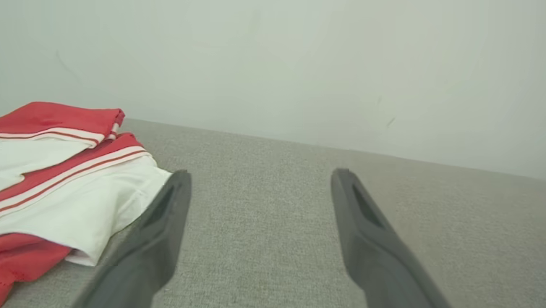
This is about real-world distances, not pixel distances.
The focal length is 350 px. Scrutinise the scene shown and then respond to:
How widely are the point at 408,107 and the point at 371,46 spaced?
0.434ft

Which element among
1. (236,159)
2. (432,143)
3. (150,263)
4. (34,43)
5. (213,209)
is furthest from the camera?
(432,143)

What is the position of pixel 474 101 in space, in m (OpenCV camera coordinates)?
(0.362, -0.093, 0.642)

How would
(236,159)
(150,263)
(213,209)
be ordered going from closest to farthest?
1. (150,263)
2. (213,209)
3. (236,159)

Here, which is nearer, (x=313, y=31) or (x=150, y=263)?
(x=150, y=263)

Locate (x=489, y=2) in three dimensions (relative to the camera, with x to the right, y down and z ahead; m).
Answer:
(0.350, -0.244, 0.577)

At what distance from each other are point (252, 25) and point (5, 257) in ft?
1.584

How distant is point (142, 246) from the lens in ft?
0.255

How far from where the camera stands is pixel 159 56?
593mm

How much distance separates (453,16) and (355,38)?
6.31 inches

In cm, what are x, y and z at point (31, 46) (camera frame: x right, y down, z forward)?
(-40.9, -18.3, 57.6)

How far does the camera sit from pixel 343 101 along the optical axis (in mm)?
635

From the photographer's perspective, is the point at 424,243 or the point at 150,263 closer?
the point at 150,263

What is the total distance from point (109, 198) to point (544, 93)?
2.419 feet

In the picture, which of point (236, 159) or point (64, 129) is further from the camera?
point (236, 159)

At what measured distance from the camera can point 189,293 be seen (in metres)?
0.225

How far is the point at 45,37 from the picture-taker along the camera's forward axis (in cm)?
57.1

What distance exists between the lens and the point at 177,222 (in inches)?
3.56

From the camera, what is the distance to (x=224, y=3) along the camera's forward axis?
0.564m

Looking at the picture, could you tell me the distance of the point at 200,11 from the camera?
56.6cm

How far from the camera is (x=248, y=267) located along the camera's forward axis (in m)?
0.252

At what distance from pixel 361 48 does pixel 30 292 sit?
0.561 m

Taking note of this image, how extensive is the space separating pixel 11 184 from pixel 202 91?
388mm
